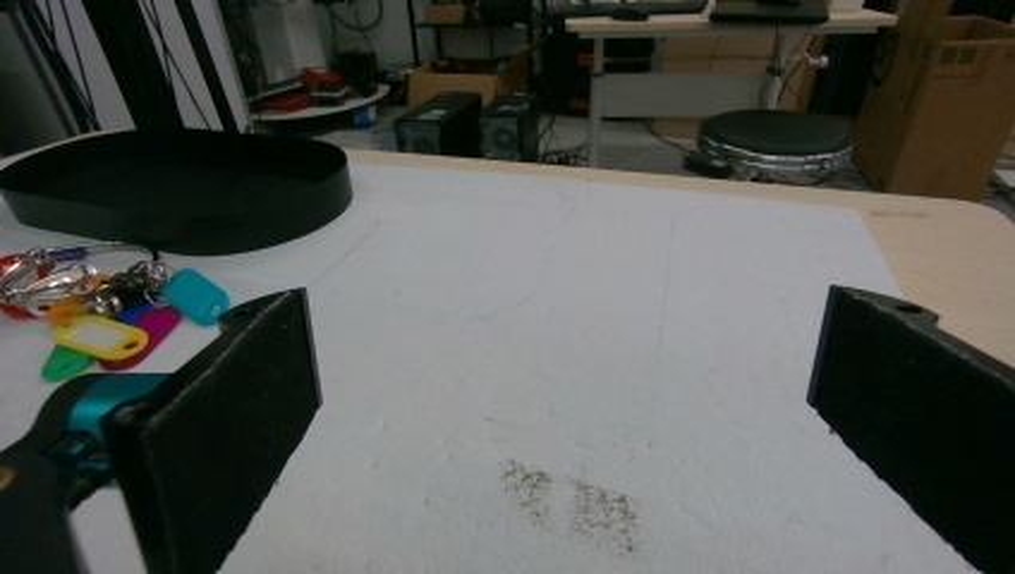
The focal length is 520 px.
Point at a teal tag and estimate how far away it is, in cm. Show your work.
Pixel: (192, 292)
Opposite edges: (183, 313), (210, 280)
Span in the image = √((210 - 183)² + (313 - 280)²) = 43 px
Real span ≈ 2.2 cm
Distance = focal length × real span / span in the image = 520 × 2.2 / 43 = 26.6 cm
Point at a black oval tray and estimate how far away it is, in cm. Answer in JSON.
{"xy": [192, 192], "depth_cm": 43.7}
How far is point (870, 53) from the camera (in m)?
2.182
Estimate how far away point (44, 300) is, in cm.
28.7
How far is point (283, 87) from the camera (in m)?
2.760
